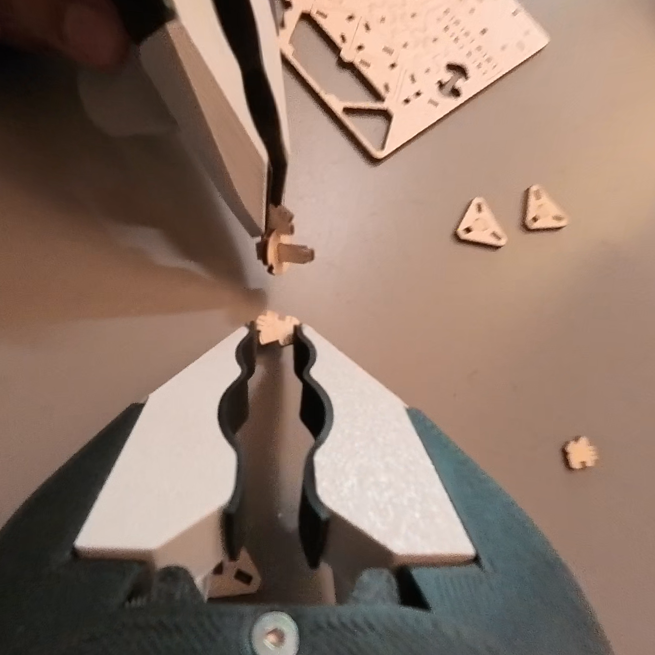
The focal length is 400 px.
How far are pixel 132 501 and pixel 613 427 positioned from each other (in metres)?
0.23

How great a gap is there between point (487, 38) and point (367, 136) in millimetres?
126

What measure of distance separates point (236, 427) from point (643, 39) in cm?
43.6

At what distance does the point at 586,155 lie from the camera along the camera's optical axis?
0.938 feet

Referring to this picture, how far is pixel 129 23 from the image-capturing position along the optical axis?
0.343ft

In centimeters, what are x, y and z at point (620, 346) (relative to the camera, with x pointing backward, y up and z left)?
(-24.0, -1.4, -15.5)

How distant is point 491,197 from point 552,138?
0.07 meters

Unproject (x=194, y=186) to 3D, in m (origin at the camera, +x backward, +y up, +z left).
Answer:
(-0.172, 0.059, 0.059)

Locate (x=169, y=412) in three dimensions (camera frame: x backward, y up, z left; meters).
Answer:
(-0.086, -0.020, 0.037)

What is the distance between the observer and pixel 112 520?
6.1cm

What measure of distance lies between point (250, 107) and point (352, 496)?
0.432 ft

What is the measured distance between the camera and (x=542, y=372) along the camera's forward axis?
0.21m

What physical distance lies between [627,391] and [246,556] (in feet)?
0.70

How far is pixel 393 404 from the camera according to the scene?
0.10 m

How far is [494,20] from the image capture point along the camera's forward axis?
29.0 centimetres

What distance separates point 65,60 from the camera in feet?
0.55

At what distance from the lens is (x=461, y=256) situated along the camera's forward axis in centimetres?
21.8

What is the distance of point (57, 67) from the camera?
16.5 centimetres
